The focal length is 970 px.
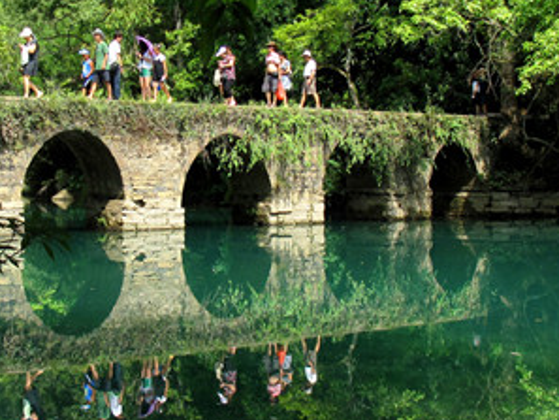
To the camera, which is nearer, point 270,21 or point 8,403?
point 8,403

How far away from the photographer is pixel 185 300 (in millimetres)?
10169

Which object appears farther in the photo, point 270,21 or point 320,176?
point 270,21

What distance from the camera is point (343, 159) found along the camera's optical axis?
21.1 metres

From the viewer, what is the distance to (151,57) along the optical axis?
1865cm

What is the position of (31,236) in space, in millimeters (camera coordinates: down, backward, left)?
(85, -3098, 799)

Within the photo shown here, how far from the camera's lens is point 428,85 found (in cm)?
2350

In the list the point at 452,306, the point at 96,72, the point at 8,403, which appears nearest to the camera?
the point at 8,403

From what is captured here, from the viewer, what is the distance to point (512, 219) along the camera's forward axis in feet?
71.3

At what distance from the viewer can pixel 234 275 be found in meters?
12.3

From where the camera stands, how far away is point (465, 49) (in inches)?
927

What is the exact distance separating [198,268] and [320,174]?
722 cm

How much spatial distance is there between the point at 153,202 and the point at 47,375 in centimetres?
1125

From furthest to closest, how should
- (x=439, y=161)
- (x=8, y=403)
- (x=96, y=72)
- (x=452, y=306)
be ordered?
(x=439, y=161) → (x=96, y=72) → (x=452, y=306) → (x=8, y=403)

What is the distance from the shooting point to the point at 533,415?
5841mm

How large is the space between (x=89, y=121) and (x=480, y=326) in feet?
32.0

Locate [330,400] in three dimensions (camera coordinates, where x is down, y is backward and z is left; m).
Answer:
(1.15, -6.04, -0.30)

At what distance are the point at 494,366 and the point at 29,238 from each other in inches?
191

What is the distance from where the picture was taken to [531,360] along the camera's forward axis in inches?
293

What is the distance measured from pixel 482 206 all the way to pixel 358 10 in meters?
5.46

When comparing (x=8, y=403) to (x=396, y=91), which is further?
(x=396, y=91)

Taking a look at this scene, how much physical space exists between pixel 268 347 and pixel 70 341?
1.60 m

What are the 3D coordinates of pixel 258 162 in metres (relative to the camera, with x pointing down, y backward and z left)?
(-0.95, -19.50, 0.42)
